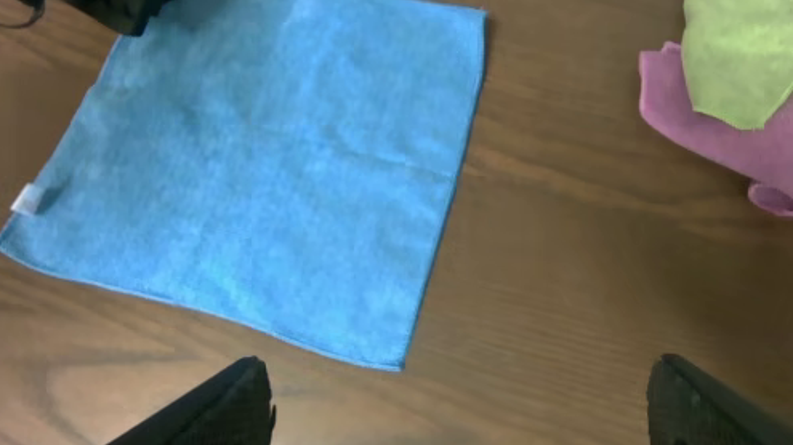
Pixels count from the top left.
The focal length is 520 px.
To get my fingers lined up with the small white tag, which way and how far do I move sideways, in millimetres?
Left: 308 mm
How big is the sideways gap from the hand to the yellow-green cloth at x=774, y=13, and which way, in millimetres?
Right: 253 mm
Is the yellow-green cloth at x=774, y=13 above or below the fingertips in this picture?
Above
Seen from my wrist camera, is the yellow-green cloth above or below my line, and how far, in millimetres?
Up: 40 mm
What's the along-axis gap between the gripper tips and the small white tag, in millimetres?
264 mm
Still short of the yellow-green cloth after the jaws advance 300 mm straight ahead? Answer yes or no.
Yes
